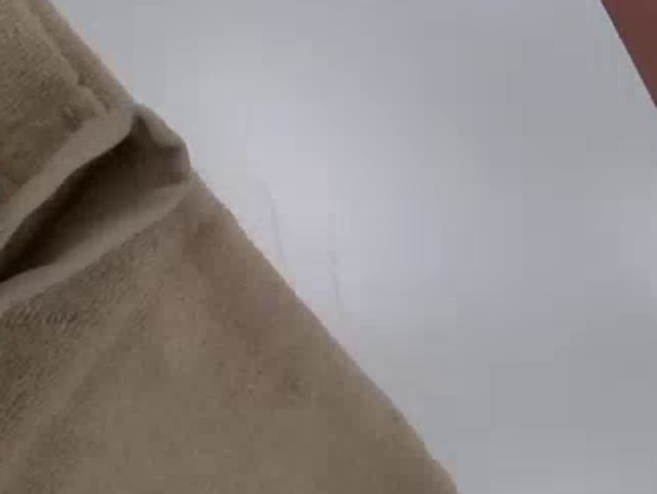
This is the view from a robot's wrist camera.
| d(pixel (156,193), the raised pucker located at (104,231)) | 25 mm |
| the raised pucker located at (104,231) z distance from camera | 260 mm |
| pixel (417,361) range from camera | 414 mm |
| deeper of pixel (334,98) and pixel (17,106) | Pixel (334,98) |
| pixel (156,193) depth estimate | 276 mm |
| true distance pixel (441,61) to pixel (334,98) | 93 mm |
